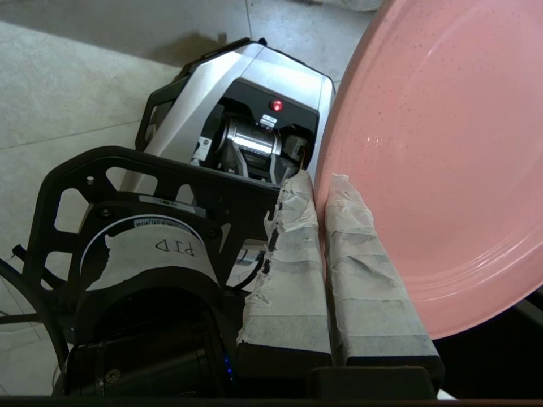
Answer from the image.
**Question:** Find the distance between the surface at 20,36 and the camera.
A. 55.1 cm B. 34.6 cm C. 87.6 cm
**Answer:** C

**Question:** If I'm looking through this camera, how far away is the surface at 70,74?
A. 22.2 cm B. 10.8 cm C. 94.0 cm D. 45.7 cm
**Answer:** C

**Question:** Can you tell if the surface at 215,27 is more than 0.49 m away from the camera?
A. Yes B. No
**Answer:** A

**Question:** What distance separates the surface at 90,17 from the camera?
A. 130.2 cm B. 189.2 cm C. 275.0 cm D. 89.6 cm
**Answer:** D

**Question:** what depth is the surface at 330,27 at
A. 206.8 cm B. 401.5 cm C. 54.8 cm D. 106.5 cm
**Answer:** D

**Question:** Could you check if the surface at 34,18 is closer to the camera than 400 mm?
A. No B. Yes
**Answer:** A

